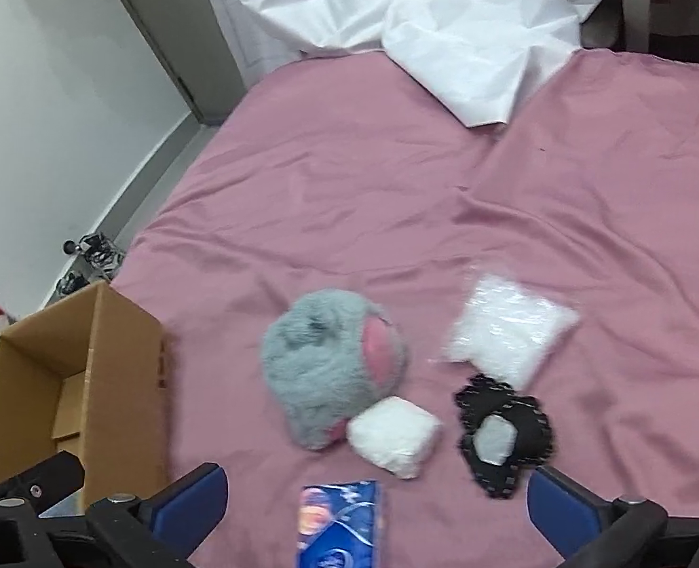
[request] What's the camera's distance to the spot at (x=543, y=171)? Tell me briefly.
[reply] Maybe 15.6 in.
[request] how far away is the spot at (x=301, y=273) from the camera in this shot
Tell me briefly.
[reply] Estimated at 16.3 in.
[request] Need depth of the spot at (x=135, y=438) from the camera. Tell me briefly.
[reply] The camera is 13.0 in from the spot at (x=135, y=438).
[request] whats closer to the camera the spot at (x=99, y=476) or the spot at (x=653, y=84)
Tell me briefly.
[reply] The spot at (x=99, y=476) is closer to the camera.
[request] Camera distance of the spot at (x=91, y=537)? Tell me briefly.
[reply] About 2.9 in from the camera.
